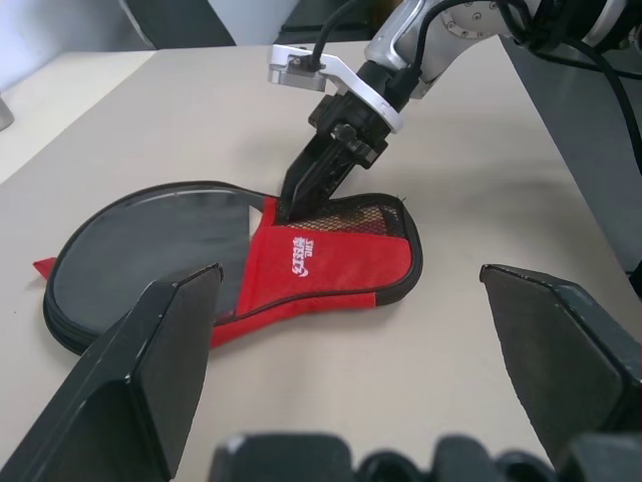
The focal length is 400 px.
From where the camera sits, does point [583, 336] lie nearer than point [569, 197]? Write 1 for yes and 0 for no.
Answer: 1
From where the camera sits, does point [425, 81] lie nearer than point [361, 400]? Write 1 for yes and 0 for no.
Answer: 0
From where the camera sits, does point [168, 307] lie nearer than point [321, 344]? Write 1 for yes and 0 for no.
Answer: 1
